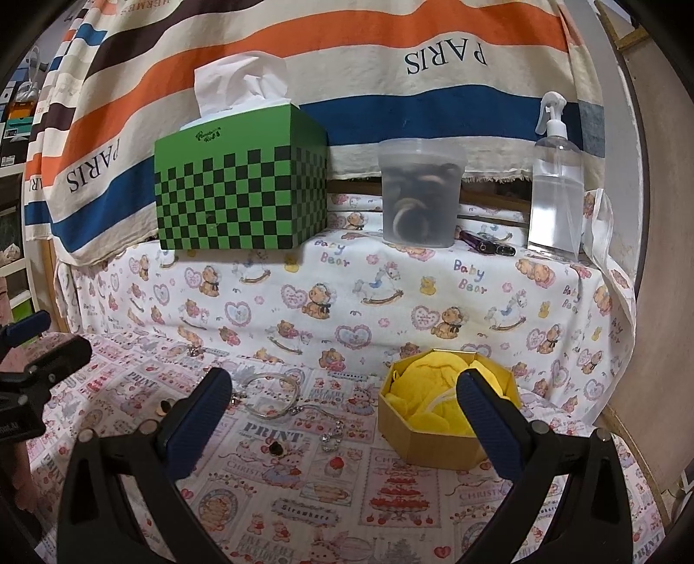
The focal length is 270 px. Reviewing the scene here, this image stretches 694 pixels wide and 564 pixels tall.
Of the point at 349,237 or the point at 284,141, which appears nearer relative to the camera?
the point at 284,141

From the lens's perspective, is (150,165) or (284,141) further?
(150,165)

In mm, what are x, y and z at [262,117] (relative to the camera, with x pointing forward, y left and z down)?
(185, 71, -151)

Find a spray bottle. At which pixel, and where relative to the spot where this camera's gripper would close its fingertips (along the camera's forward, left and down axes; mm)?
(555, 182), offset (83, -239, -161)

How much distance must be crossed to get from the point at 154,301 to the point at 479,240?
416 millimetres

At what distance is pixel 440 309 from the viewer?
24.3 cm

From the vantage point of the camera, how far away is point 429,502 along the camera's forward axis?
132mm

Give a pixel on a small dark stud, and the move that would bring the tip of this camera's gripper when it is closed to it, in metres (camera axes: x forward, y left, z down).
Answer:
(274, 447), offset (0.053, 0.057, 0.088)

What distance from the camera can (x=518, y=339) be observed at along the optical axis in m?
0.23

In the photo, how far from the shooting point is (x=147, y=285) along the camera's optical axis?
30.1cm

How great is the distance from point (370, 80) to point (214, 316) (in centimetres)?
34.5

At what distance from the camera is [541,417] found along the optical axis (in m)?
0.20

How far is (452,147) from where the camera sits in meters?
0.21

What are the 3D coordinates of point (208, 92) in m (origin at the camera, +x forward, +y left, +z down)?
(0.234, 0.175, -0.257)

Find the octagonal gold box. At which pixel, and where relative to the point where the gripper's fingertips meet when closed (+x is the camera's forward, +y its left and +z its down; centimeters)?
(434, 430), offset (3.8, -6.4, 6.3)

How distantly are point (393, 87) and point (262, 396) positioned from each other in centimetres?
38.9

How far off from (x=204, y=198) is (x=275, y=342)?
17.4 centimetres

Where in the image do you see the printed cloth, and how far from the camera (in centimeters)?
[330, 512], 12.8 centimeters

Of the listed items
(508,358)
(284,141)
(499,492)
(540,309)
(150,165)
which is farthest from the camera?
(150,165)

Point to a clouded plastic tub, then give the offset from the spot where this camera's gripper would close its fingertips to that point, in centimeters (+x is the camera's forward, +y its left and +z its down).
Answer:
(420, 195), offset (9.9, -6.8, -12.6)

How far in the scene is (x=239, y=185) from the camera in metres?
0.21

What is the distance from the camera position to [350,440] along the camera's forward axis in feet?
0.64

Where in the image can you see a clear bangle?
[271,395]
